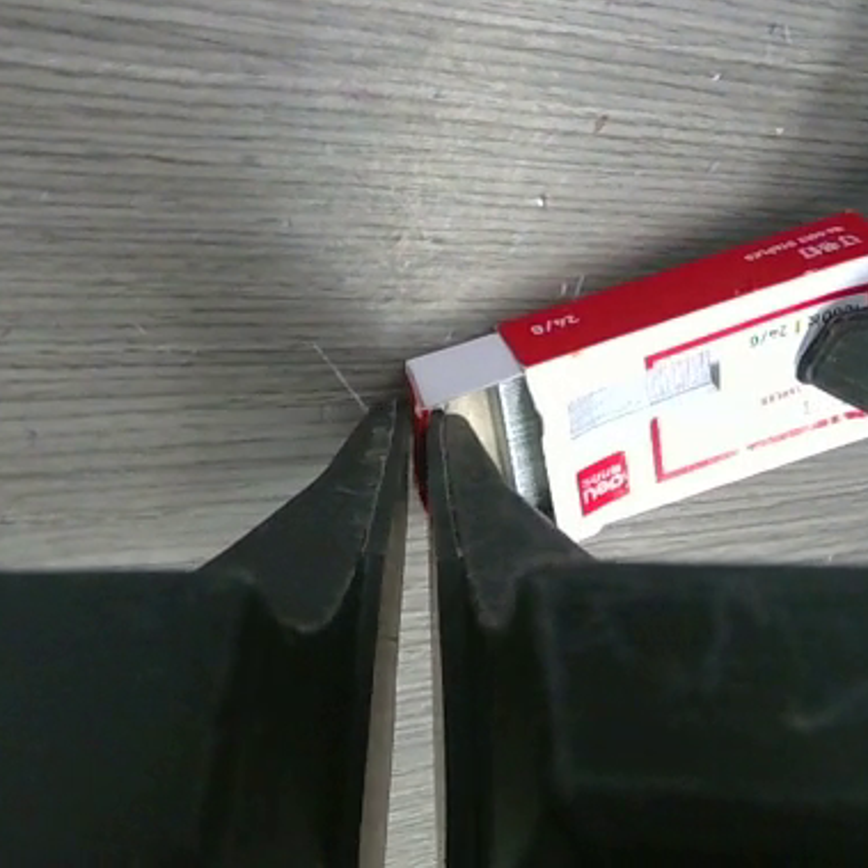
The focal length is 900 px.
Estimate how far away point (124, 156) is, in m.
0.118
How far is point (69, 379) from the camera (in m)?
0.129
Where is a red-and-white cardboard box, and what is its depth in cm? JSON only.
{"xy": [649, 392], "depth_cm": 14.7}
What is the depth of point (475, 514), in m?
0.096
